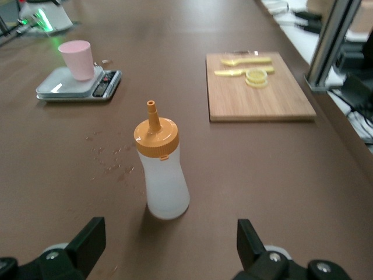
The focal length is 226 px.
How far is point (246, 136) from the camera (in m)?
0.487
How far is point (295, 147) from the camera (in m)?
0.458
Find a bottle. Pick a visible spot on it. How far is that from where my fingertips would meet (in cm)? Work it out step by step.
Where the fingertips would meet: at (173, 223), depth ~ 16.4 cm
Bottle: at (163, 170), depth ~ 28.6 cm
Ahead = object depth - fingertip depth = 28.6 - 16.4 = 12.2 cm
Right of the fingertips ~ -2.0 cm
Down from the fingertips ~ -2.3 cm
Total distance = sqrt(ahead**2 + right**2 + down**2) = sqrt(12.2**2 + (-2.0)**2 + (-2.3)**2) = 12.6 cm
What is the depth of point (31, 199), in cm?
39.5
